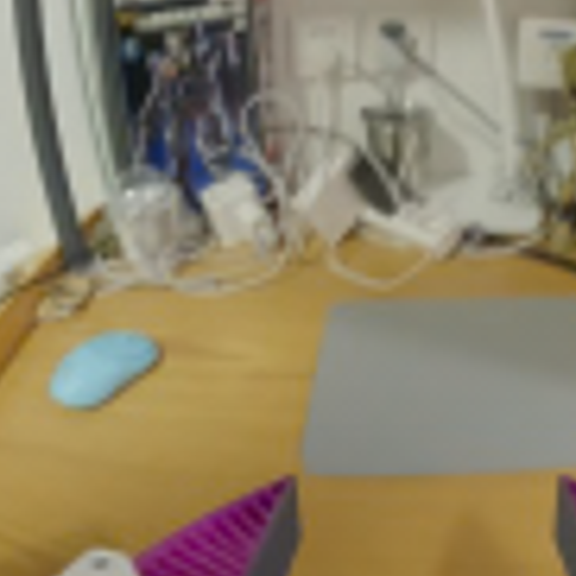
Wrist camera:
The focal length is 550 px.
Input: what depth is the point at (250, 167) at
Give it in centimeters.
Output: 70.5 cm
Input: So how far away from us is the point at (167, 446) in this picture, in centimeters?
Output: 42.1 cm
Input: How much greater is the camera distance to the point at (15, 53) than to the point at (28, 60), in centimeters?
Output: 23.0 cm
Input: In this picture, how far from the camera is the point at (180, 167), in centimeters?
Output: 72.2 cm
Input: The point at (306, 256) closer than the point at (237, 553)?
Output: nope
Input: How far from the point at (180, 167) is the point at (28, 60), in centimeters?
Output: 26.3 cm
